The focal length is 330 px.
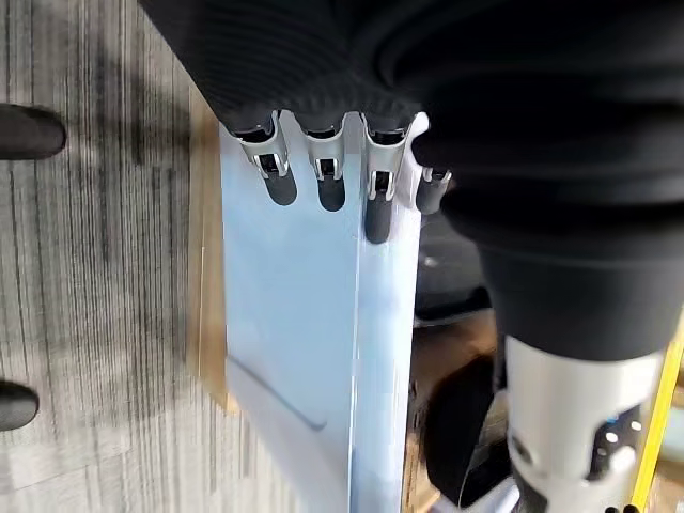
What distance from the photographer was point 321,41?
59mm

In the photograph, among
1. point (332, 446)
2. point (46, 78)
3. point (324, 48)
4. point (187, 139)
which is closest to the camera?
point (324, 48)

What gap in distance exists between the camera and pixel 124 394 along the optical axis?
22.32 inches

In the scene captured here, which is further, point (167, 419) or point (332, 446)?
point (167, 419)

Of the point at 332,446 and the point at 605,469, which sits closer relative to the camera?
the point at 605,469

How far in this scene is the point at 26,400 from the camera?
19.20 inches

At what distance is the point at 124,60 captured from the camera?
499 mm

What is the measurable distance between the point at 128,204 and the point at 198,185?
116 millimetres

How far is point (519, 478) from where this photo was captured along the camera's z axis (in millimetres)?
80

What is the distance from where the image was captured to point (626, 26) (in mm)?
36

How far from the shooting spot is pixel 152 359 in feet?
1.914

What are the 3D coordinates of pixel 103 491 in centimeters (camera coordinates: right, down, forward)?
(-41.9, 36.7, 56.9)

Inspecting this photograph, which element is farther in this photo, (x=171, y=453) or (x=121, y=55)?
(x=171, y=453)

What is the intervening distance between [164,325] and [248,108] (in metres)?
0.596

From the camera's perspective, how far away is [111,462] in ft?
1.874

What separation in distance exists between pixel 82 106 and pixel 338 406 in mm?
565

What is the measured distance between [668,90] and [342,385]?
0.188m

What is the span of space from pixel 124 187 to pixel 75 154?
0.071 m

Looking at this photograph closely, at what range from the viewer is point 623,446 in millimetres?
64

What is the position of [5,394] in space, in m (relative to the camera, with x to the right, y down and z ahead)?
(-0.485, 0.168, 0.468)

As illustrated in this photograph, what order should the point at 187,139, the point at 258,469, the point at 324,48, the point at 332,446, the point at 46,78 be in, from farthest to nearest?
the point at 258,469
the point at 187,139
the point at 46,78
the point at 332,446
the point at 324,48

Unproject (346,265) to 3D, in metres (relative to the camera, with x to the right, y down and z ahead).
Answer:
(-0.001, -0.006, 0.189)

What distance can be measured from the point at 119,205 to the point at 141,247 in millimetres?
70
